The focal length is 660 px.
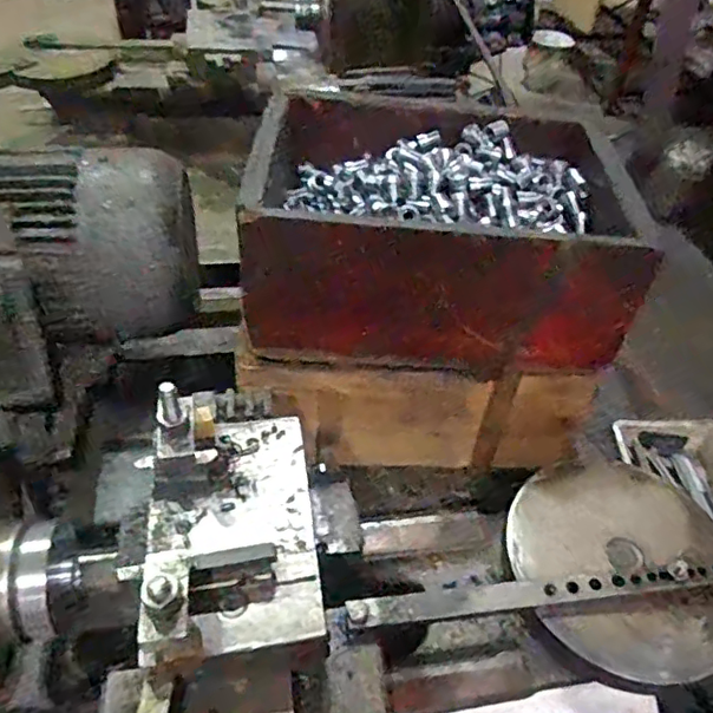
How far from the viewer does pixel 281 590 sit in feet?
1.428

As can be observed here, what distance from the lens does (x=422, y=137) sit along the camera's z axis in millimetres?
680

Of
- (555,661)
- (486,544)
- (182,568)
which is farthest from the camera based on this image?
(486,544)

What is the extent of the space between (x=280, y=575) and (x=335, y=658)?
0.238 feet

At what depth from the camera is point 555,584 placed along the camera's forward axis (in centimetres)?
49.1

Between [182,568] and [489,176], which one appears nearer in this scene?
[182,568]

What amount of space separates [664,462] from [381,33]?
2.816 feet

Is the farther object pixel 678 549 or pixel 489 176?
pixel 489 176

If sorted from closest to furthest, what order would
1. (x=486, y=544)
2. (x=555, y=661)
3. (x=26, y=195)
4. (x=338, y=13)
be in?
(x=555, y=661) → (x=486, y=544) → (x=26, y=195) → (x=338, y=13)

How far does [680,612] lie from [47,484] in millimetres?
601

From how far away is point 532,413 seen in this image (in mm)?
672

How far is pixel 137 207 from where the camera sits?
2.002ft

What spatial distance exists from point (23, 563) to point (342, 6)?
1073 mm

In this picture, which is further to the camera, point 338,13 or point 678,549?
point 338,13

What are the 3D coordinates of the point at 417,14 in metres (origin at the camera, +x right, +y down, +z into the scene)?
(0.106, -0.596, 1.134)

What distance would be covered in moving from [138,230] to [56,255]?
7.5 centimetres

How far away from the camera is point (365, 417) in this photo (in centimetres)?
67.5

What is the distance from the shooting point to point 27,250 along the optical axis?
1.939 feet

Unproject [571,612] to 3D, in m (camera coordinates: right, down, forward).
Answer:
(0.158, 0.188, 0.479)

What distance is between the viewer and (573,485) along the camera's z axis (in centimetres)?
56.7

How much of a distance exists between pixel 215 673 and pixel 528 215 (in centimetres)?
46.4

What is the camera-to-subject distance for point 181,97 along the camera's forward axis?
1182mm

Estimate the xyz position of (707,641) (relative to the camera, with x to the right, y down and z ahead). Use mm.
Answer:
(263, 214, 485)
